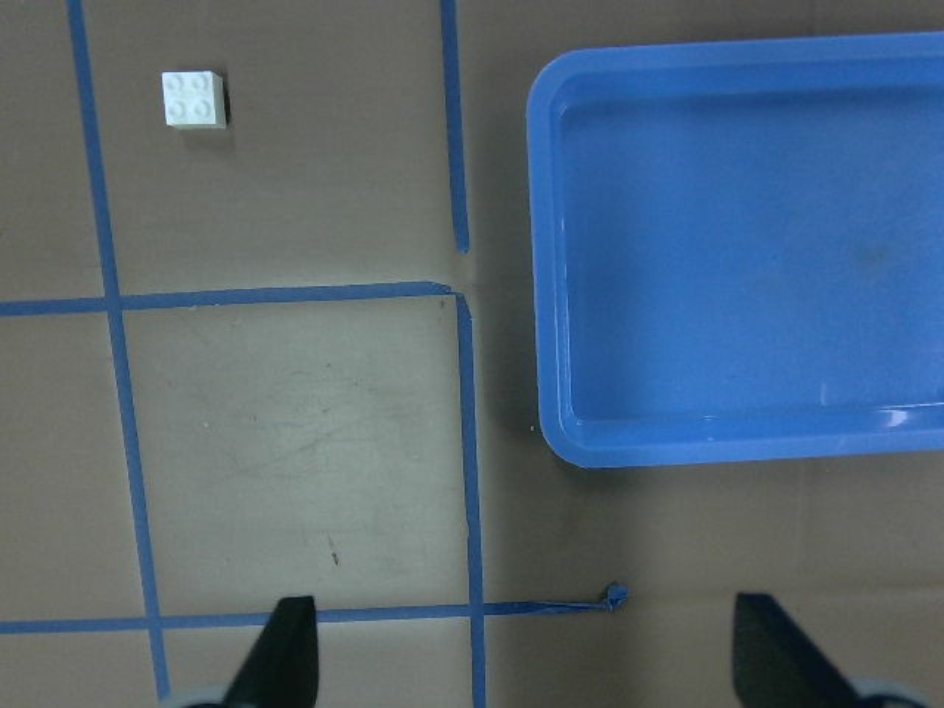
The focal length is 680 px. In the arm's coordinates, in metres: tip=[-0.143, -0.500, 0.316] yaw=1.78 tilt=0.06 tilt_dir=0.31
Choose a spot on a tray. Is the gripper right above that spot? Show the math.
Tray: at (550, 297)
Where the gripper would land: (491, 362)
Gap right in the image ≈ 0.038 m
Gap up in the image ≈ 0.048 m
Image right, in the arm's axes = (cos(yaw), sin(yaw)) = (cos(1.78), sin(1.78)) = (-0.208, 0.978)
Image up, in the arm's axes = (-sin(yaw), cos(yaw)) = (-0.978, -0.208)
Move = gap right × image right + gap up × image up = 0.038 × (-0.208, 0.978) + 0.048 × (-0.978, -0.208) = (-0.055, 0.027) m
Target = tip + move = (-0.143, -0.500) + (-0.055, 0.027) = (-0.198, -0.473) m
Distance to move = √((-0.055)² + 0.027²) = 0.061 m
Lined up (within 0.02 m)? 0.061 ≥ 0.02, so no
